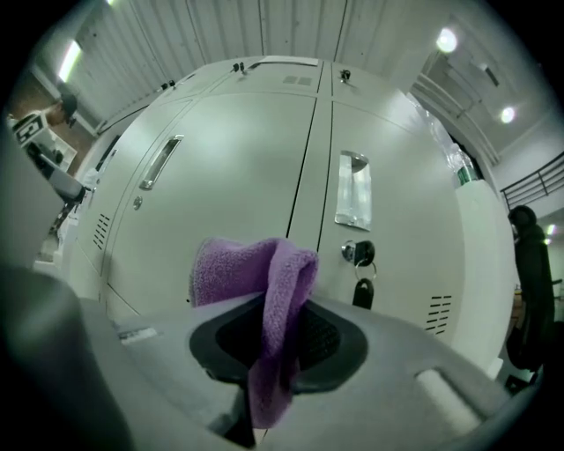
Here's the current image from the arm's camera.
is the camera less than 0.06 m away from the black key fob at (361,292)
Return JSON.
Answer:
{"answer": false}
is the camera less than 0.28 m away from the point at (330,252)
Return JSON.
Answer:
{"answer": true}
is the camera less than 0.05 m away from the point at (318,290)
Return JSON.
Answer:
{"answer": false}
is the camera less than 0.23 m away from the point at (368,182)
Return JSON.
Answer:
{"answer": true}
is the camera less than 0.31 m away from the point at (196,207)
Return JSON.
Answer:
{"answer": true}
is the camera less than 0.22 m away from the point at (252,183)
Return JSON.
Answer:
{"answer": true}
